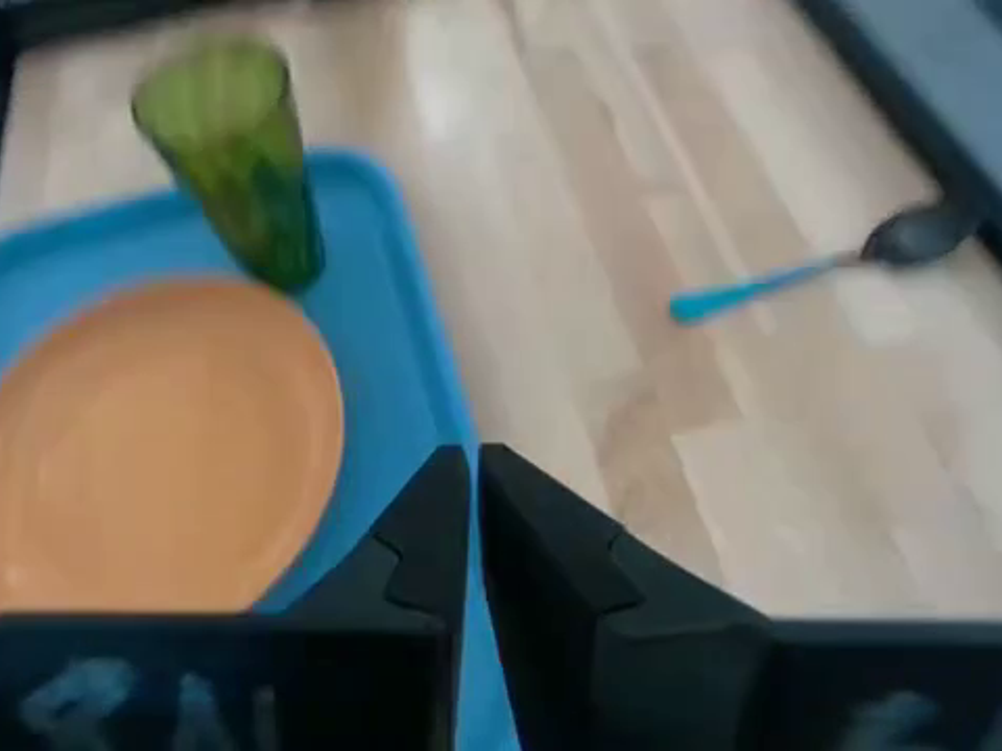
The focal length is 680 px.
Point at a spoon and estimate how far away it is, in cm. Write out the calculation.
Position in the image: (929, 228)
Opposite edges: (672, 317), (975, 216)
Apparent span = sqrt((975 - 672)^2 + (317 - 216)^2) = 319 px
Actual span ≈ 20.3 cm
Depth = focal length * actual span / apparent span = 680 * 20.3 / 319 = 43.3 cm
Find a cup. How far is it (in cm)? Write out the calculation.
Position in the image: (216, 105)
Opposite edges: (183, 54), (320, 240)
Apparent span = sqrt((320 - 183)^2 + (240 - 54)^2) = 231 px
Actual span ≈ 14.3 cm
Depth = focal length * actual span / apparent span = 680 * 14.3 / 231 = 42.1 cm
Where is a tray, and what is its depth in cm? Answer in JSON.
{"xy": [80, 257], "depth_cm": 53.7}
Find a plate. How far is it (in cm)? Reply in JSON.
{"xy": [149, 451], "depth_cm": 44.0}
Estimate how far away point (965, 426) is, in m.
0.39
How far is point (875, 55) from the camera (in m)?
0.52
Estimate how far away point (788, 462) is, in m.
0.39
